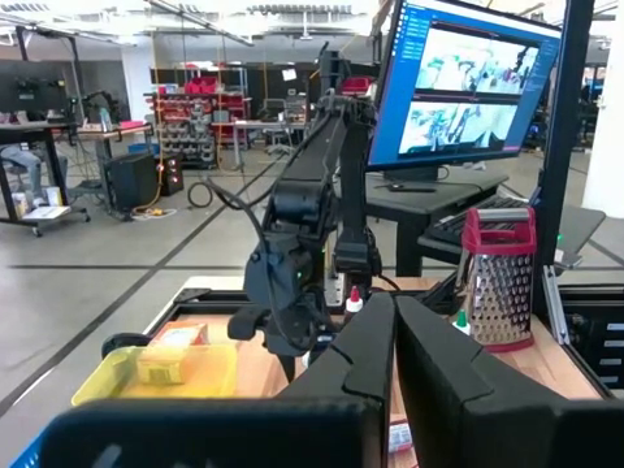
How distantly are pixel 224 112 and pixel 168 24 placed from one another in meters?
1.024

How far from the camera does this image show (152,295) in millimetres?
2402

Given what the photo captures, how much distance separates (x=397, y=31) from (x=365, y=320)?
855mm

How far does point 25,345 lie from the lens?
6.649 ft

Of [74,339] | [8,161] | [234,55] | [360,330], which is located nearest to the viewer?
[360,330]

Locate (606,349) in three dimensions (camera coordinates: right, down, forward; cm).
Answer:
(56.0, 21.9, 74.1)

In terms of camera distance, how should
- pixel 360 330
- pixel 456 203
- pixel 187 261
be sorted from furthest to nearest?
pixel 187 261 → pixel 456 203 → pixel 360 330

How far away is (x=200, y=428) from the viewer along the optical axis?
0.036 m

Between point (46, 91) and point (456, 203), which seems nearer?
point (456, 203)

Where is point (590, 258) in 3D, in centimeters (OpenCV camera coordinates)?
(185.5, 15.9, 261.3)

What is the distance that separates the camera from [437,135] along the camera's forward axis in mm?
986

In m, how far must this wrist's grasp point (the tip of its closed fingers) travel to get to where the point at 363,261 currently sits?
0.612

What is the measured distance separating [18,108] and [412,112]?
3664 mm

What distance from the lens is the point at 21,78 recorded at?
137.01 inches

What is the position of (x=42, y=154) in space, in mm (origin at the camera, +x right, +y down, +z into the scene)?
(-2236, -667, 3737)

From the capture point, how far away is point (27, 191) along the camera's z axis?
3623 millimetres

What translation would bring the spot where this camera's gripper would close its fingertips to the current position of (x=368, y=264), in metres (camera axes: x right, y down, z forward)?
(0.077, 0.032, 0.610)

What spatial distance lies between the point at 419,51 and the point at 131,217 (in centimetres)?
311.1

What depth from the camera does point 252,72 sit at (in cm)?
457.1

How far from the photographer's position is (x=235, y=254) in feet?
9.415

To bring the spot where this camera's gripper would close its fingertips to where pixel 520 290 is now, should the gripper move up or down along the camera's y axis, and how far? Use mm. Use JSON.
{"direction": "down", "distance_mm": 68}

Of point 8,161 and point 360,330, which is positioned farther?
point 8,161

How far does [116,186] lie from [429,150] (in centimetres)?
333.3

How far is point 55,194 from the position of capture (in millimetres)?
3690

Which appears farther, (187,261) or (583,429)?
(187,261)

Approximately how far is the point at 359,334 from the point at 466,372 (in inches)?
0.88

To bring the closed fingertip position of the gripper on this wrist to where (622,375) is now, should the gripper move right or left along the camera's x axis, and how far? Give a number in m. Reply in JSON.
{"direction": "right", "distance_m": 0.583}
